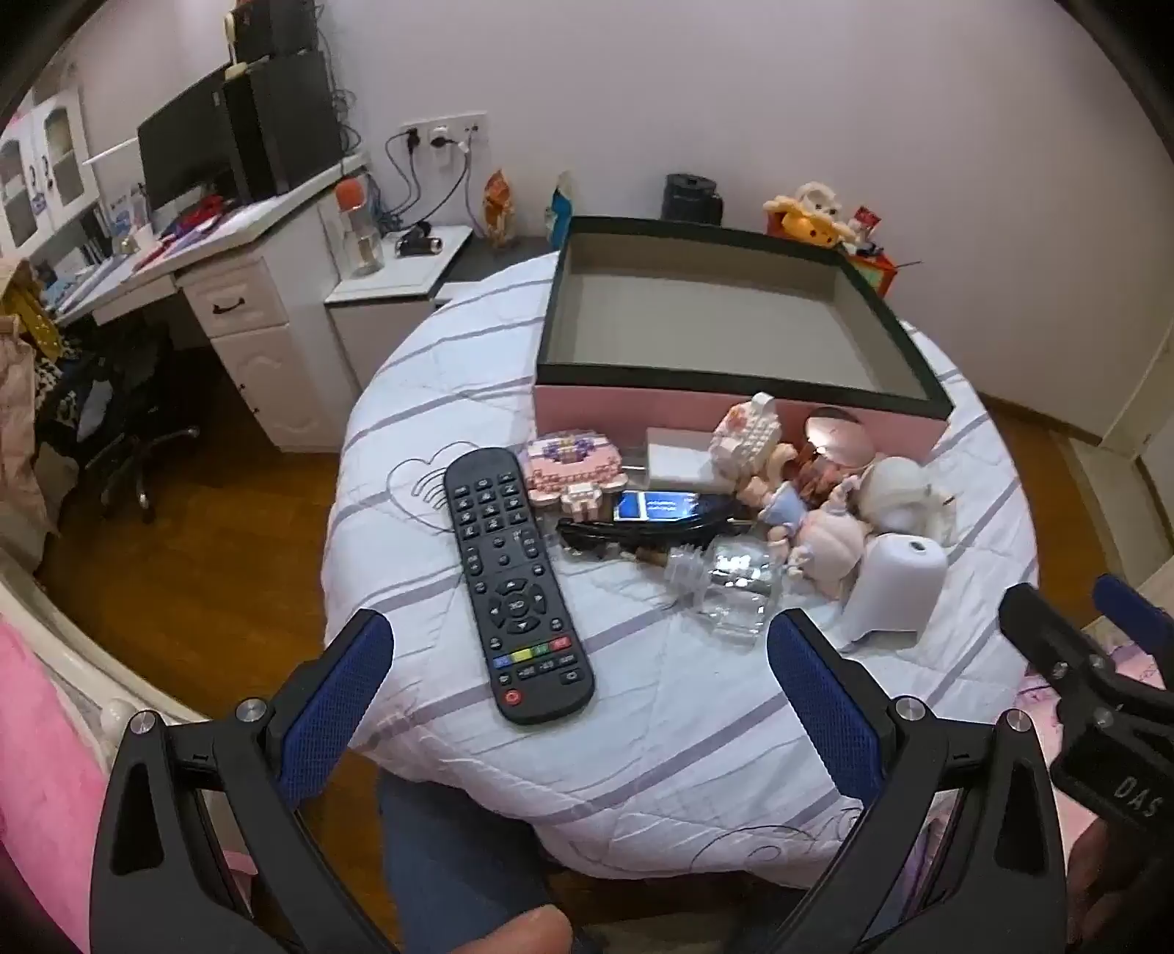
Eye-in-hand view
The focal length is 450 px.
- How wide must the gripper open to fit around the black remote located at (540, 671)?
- 4.0 cm
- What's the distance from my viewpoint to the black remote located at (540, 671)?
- 18.3 cm
